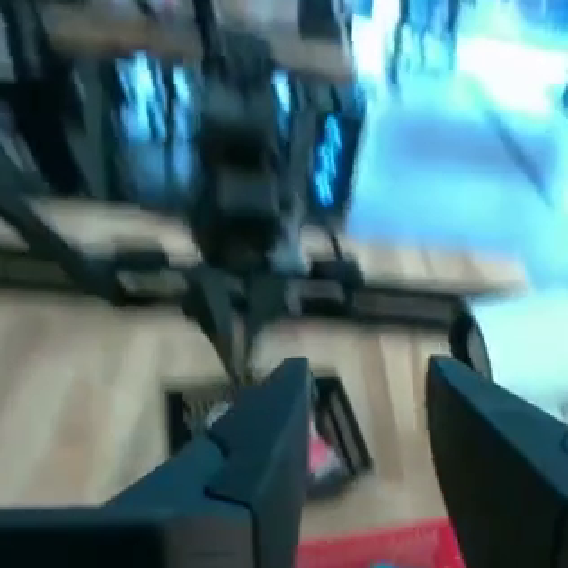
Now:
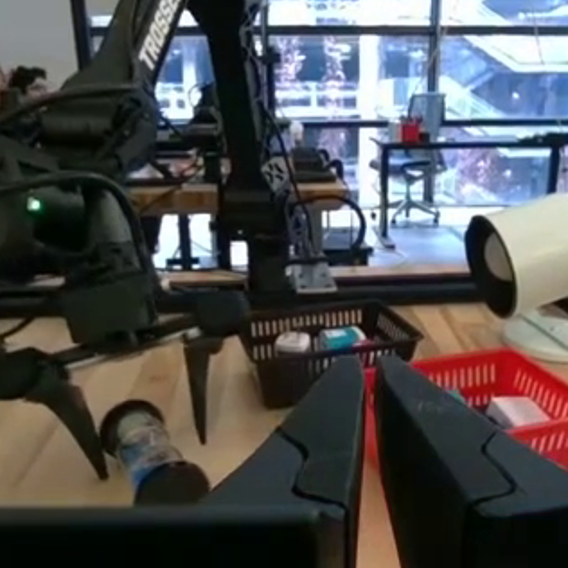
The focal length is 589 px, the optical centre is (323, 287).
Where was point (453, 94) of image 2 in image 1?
out of view
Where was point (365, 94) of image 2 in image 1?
out of view
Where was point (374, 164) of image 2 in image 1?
out of view
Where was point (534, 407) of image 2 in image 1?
out of view
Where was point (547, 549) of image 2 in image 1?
on the gripper
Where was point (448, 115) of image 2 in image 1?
out of view
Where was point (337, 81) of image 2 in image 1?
out of view
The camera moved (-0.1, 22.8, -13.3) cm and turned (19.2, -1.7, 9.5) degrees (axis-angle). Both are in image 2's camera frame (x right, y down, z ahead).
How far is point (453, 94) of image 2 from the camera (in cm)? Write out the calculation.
In image 1: out of view, so can't triangulate
Depth by eye ≈ 407.2 cm
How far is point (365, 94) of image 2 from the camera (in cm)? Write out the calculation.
In image 1: out of view, so can't triangulate
Depth by eye ≈ 403.3 cm
